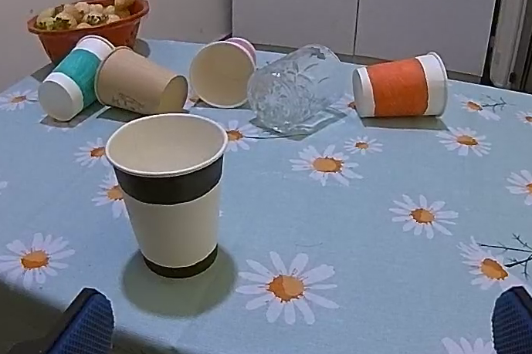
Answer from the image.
In Hebrew reading order, which of the orange cup located at x=410, y=88 or the brown paper cup located at x=131, y=81 would be read first?
A: the brown paper cup
B: the orange cup
Answer: B
Is the strip of image to the left of the orange cup located at x=410, y=88 wider than the strip to its right?
A: no
B: yes
Answer: B
After spinning the image half a turn, is the brown paper cup located at x=131, y=81 on the right-hand side?
A: no
B: yes
Answer: B
